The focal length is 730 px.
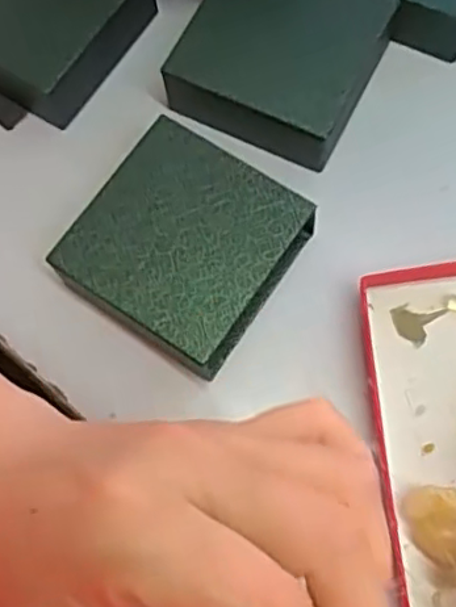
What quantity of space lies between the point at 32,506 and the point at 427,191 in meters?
0.310

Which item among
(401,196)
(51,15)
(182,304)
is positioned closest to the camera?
(182,304)

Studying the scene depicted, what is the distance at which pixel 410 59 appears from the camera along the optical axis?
403 mm

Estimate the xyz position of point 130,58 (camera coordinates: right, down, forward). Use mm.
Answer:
(-53, -134, 397)

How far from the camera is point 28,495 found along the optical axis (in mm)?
191

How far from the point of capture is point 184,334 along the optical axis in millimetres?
321

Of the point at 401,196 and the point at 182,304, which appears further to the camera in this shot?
the point at 401,196

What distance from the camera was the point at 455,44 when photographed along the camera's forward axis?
385 mm

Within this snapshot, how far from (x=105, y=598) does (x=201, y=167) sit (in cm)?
21.9

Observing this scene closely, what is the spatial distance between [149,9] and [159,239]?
0.484 feet

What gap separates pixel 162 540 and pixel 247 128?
24.8cm

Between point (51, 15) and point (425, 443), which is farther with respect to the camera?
point (51, 15)

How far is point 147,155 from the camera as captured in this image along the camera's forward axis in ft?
1.160

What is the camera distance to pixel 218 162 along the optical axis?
34.6 cm

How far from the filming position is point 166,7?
405mm

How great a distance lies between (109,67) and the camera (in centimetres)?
39.0

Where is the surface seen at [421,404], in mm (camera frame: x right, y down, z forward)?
(89, 46, 338)

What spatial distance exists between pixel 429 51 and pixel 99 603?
33.3cm

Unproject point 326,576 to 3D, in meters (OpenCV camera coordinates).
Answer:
(0.023, 0.063, 0.172)

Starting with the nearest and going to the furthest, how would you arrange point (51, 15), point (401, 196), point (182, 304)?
point (182, 304) < point (51, 15) < point (401, 196)

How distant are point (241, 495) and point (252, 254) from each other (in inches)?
6.48

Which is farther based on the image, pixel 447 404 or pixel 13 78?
pixel 13 78

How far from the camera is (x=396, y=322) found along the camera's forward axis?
348 millimetres
